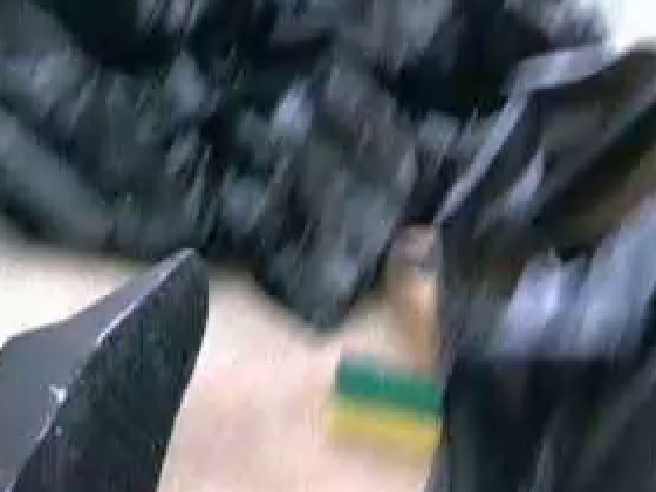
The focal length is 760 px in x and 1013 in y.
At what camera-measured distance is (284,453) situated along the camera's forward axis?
679mm

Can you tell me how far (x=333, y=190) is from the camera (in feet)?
3.040

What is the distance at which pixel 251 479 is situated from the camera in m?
0.648

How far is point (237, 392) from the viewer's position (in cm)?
73.4

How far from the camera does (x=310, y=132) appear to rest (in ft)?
3.104

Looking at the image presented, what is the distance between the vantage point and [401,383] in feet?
2.389

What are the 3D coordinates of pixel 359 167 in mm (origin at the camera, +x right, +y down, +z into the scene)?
(42, -72, 946)

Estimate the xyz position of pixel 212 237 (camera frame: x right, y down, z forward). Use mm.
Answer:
(-127, -6, 892)

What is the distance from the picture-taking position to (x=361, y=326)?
0.847m

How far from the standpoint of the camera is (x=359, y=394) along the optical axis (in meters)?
0.716

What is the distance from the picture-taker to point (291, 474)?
65.9 cm
